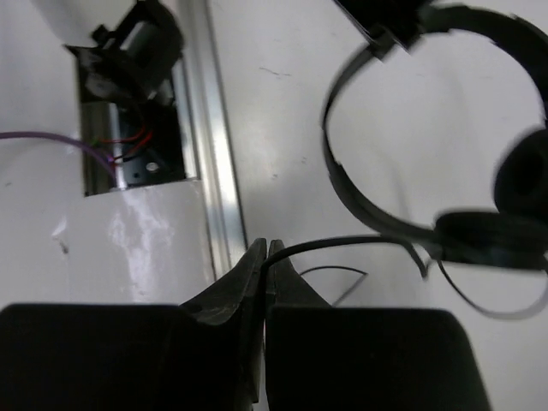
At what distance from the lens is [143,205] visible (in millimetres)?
373

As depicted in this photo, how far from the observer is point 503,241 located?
198mm

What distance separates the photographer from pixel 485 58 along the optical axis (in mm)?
477

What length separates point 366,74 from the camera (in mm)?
447

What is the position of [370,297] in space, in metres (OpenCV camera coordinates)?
(0.102, 0.109, 0.385)

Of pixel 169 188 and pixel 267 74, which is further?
pixel 267 74

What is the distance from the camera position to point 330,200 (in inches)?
15.93

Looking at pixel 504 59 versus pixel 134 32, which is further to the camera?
pixel 504 59

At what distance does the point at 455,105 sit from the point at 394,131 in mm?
102

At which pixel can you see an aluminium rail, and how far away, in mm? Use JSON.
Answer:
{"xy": [210, 163], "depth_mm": 399}

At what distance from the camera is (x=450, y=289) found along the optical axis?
1.308 ft

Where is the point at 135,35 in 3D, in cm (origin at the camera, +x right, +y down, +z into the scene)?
(-11.7, -13.5, 26.8)

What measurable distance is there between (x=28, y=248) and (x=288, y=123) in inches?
12.62

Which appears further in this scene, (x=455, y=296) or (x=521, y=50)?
(x=455, y=296)

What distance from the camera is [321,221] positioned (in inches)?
15.67

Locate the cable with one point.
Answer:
[343,242]

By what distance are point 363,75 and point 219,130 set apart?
205 mm

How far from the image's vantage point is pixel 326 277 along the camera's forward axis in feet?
1.262

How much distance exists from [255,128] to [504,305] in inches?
14.65
